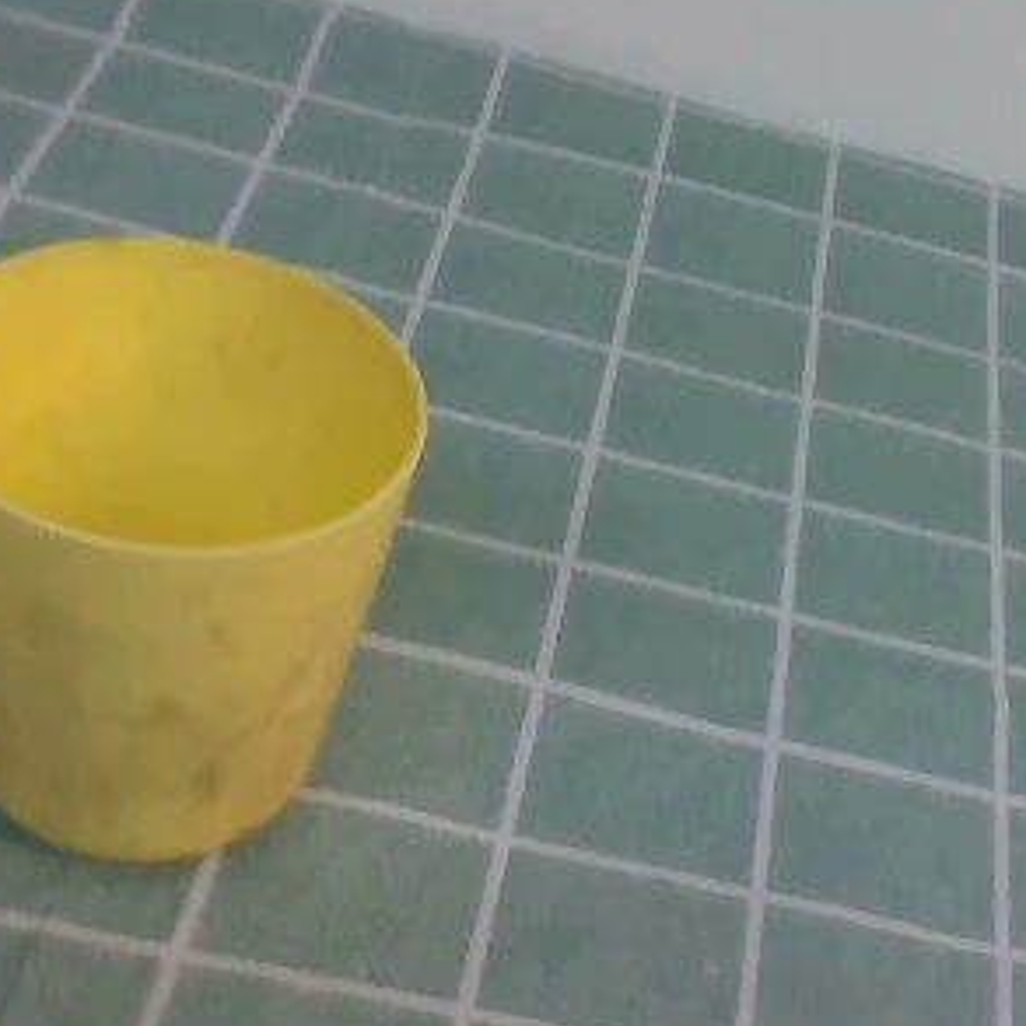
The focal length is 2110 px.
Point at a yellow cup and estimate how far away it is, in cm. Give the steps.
Position in the image: (166, 432)
Edges: (143, 239), (229, 838)
Span in pixels = √((229 − 143)² + (838 − 239)²) = 605 px
Real span ≈ 9.8 cm
Depth = focal length × real span / span in pixels = 2110 × 9.8 / 605 = 34.2 cm
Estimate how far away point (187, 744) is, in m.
0.32
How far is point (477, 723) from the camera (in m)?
0.39
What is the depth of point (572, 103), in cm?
55.0
